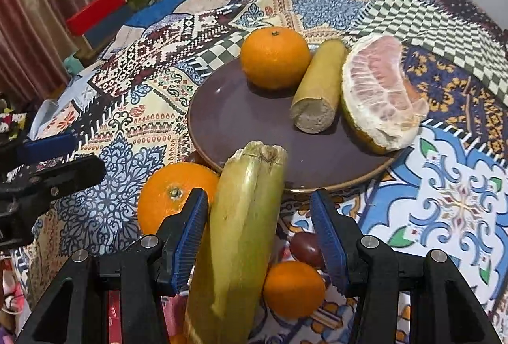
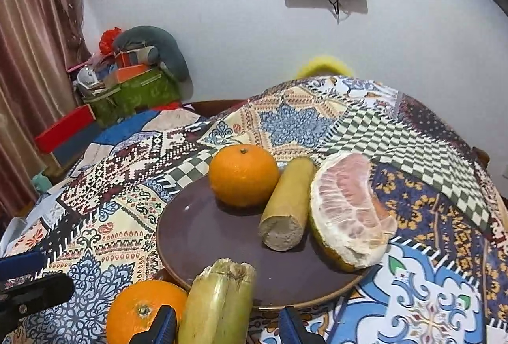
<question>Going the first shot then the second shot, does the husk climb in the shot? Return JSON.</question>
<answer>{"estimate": "no"}</answer>
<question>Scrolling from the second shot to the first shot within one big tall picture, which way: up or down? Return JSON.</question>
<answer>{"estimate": "down"}</answer>
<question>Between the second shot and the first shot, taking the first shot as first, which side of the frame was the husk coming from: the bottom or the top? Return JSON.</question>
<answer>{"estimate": "the top"}</answer>
